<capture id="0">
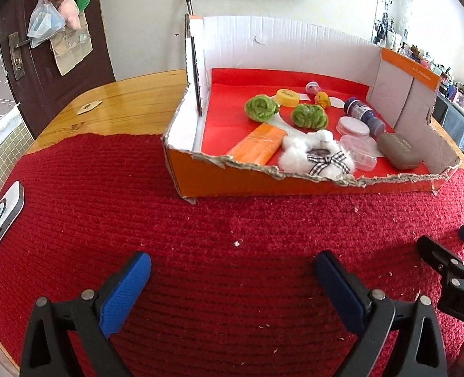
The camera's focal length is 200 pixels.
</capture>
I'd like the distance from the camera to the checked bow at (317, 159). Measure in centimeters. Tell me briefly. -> 12.4 cm or so.
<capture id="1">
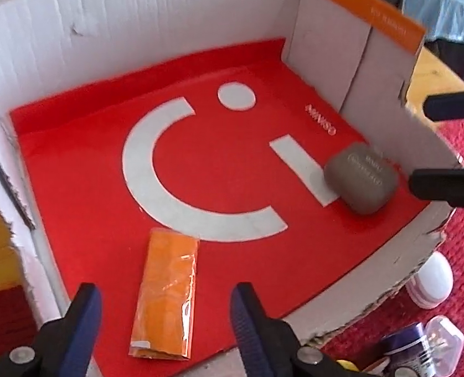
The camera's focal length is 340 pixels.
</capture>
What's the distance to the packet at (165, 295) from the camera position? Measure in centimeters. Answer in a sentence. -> That's 15.5 cm.
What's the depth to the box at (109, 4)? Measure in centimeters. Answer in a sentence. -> I'd estimate 19.2 cm.
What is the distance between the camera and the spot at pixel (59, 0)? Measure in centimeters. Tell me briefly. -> About 16.8 cm.
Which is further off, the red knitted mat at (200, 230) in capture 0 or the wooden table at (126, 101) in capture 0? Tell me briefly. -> The wooden table, I'd say.
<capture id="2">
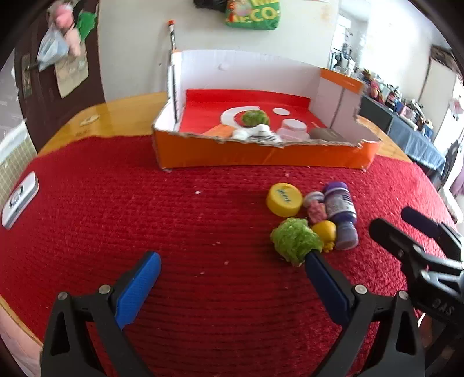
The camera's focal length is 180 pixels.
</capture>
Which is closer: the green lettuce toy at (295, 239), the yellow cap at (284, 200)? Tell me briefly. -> The green lettuce toy, I think.
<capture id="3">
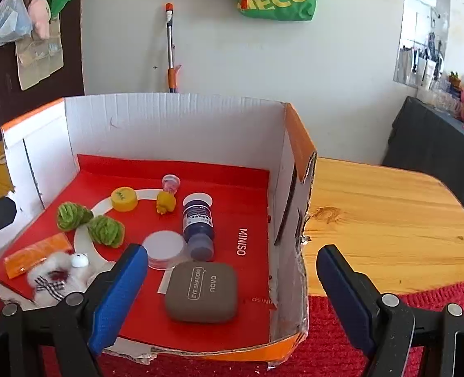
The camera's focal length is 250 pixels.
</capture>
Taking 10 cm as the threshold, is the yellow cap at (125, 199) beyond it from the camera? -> Yes.
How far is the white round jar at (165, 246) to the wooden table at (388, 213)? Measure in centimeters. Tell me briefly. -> Around 26.8 cm, point to point.
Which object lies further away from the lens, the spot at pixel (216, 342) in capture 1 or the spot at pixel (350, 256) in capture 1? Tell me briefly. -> Probably the spot at pixel (350, 256) in capture 1.
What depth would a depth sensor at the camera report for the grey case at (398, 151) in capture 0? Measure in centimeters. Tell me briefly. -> Depth: 13.9 cm.
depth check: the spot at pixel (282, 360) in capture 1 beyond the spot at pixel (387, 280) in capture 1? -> No.
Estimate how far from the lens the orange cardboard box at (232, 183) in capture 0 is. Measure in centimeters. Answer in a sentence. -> It's roughly 11.1 cm from the lens.
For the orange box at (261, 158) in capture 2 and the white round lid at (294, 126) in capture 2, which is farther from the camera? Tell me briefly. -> Looks like the white round lid.
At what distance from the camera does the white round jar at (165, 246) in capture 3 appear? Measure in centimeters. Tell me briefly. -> Roughly 20.2 cm from the viewpoint.
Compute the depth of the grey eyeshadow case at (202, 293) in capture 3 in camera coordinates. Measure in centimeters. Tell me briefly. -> Roughly 15.4 cm.
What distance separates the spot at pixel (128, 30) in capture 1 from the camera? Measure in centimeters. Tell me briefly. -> 21.5 cm or so.
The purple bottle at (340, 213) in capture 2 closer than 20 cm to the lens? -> Yes.
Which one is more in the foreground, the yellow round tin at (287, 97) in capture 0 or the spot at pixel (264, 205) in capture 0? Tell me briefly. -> The spot at pixel (264, 205) in capture 0, it seems.
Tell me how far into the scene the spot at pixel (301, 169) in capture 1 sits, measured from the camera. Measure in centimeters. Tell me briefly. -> 23.9 cm from the camera.
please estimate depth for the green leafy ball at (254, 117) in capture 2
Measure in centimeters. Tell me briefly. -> Around 21.7 cm.
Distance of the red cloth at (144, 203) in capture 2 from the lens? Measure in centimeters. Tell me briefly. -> Looks like 13.9 cm.
